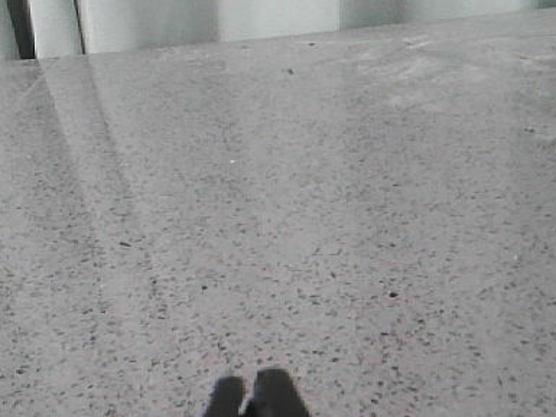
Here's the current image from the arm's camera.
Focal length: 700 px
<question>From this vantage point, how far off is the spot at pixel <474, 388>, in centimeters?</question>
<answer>23</answer>
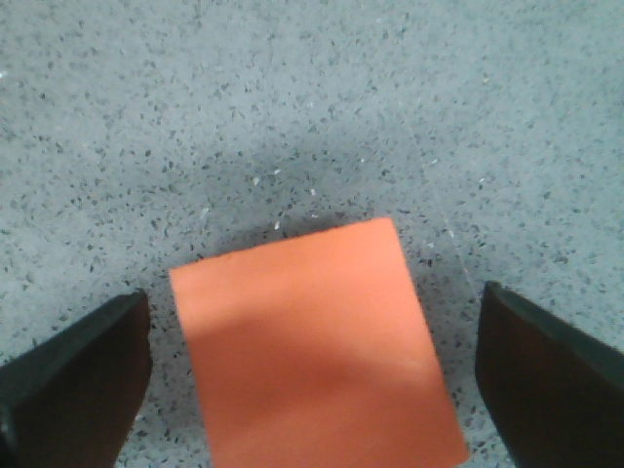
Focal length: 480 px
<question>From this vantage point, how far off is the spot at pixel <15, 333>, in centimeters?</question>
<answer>16</answer>
